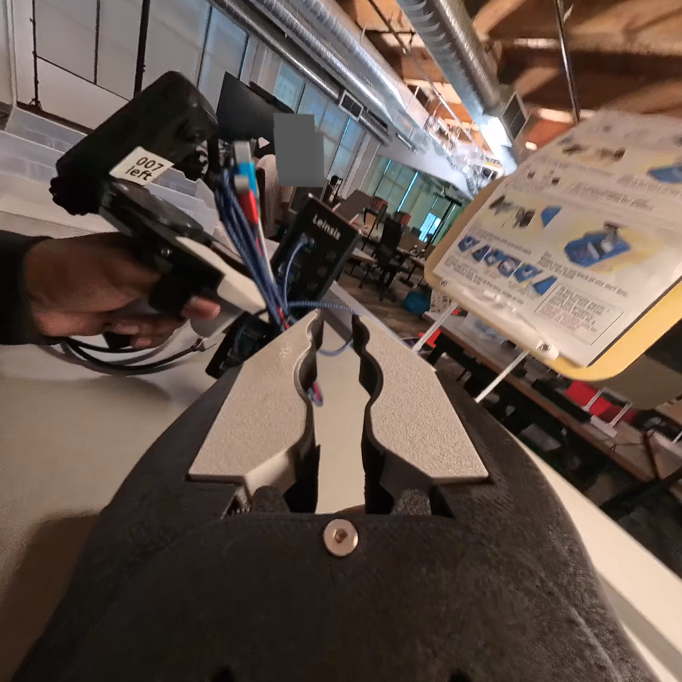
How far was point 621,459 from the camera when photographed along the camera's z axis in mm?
1169

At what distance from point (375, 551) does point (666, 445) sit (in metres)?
2.15

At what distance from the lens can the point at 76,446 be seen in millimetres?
195

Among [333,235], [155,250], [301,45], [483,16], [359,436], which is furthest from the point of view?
[301,45]

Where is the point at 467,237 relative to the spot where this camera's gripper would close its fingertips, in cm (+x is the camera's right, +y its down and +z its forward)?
(23.0, -17.3, 36.3)

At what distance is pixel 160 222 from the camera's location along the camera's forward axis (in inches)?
7.75

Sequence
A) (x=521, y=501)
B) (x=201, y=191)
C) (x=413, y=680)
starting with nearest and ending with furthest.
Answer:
(x=413, y=680), (x=521, y=501), (x=201, y=191)

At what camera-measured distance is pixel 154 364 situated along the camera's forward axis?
276 millimetres

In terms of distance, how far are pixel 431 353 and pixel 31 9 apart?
6.30m

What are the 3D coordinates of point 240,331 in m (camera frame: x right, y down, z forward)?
(-0.080, -0.007, 0.227)

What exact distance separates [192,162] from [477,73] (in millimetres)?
3426

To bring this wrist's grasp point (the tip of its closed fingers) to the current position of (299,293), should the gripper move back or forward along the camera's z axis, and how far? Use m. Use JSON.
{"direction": "forward", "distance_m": 0.073}

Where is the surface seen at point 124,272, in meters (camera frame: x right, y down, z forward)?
(-0.144, -0.046, 0.191)

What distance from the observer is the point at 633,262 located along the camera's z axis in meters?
0.37

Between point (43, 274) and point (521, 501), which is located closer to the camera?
point (521, 501)

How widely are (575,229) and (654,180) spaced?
0.11m

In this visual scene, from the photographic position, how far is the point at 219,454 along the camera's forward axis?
6.8cm

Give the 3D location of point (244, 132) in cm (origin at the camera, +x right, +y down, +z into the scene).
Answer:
(-167.8, -361.8, 496.1)

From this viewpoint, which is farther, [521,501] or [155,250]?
[155,250]

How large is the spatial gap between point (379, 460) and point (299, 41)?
658.8 centimetres

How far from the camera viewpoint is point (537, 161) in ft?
1.61

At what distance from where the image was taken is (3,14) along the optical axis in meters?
3.38

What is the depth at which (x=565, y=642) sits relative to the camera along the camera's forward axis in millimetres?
40

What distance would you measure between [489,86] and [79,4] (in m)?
5.47

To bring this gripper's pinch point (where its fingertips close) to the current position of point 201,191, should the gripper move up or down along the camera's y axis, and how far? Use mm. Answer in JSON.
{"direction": "up", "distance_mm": 309}

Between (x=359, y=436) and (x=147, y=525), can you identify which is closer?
(x=147, y=525)

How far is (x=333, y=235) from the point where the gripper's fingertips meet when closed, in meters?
0.09
